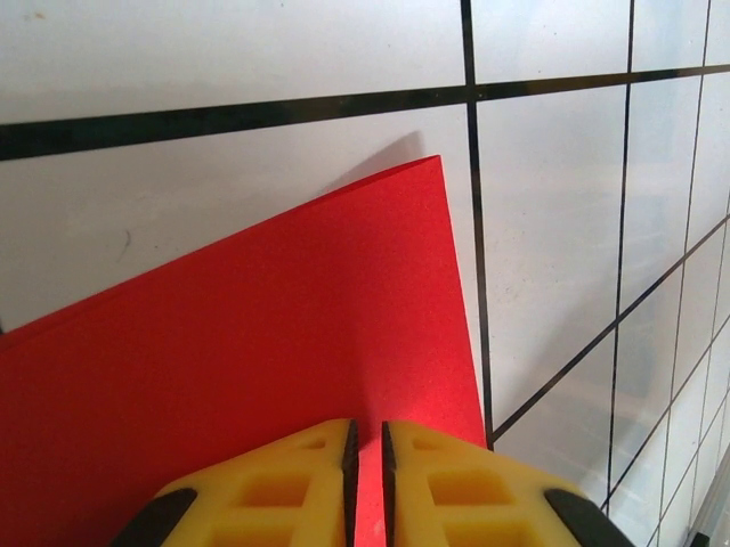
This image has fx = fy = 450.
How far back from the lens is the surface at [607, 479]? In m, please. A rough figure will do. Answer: 0.22 m
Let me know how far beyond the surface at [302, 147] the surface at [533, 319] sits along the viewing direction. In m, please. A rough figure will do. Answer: 0.07 m
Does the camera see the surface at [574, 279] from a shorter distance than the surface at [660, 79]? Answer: yes
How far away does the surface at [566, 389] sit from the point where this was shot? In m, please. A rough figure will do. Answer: 0.17 m
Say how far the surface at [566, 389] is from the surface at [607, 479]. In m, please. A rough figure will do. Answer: 0.09 m
